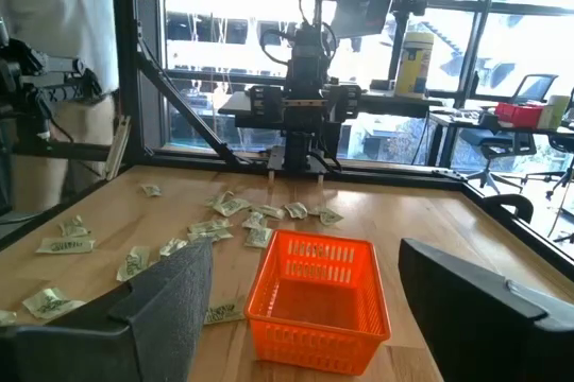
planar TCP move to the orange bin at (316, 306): Right by 3 centimetres, down by 19 centimetres
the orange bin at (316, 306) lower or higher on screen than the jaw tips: Lower
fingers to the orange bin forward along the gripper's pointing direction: 21 centimetres
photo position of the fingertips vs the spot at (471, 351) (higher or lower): Higher
